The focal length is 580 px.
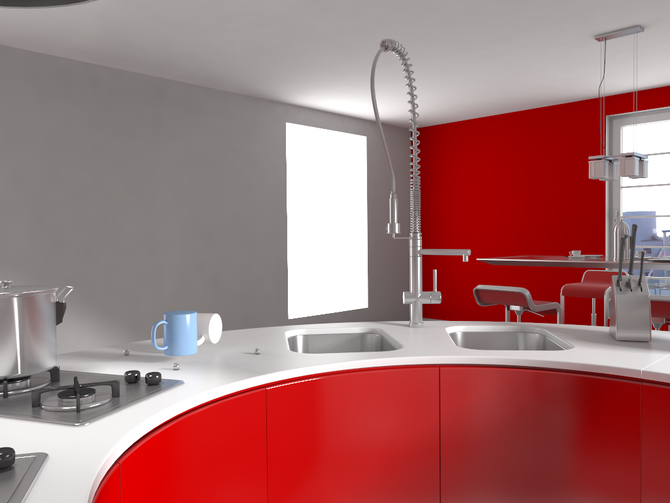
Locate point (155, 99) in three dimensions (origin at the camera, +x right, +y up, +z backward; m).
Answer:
(-1.58, 1.33, -5.09)

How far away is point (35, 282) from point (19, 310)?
12.1ft

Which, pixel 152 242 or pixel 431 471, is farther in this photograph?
pixel 152 242

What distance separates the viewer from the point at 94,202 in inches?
186

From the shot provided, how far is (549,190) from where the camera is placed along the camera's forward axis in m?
6.44

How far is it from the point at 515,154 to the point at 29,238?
16.7 feet

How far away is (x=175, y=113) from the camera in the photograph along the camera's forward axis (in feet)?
17.2

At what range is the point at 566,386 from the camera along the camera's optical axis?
139cm

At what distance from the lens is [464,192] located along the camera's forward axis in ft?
23.6

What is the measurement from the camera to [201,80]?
17.2 feet

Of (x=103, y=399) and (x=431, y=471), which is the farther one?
(x=431, y=471)

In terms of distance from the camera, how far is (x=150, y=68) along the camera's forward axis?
15.9 feet

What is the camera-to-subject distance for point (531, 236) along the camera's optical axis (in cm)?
661

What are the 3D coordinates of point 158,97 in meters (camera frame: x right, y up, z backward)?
(-1.56, 1.36, -5.11)

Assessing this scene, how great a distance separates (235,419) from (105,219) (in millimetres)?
4000

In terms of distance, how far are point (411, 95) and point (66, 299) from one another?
3.68 m

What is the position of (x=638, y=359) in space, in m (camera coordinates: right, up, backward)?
(0.73, -0.26, -1.39)

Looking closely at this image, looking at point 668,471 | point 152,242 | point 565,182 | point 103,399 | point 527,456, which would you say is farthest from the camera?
point 565,182

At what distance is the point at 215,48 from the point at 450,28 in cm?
173

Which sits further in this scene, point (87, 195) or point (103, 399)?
point (87, 195)

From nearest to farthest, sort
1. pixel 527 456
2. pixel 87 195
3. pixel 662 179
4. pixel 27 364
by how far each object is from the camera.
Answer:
pixel 27 364 < pixel 527 456 < pixel 87 195 < pixel 662 179

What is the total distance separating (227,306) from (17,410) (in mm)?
4686

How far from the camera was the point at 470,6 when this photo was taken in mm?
3612
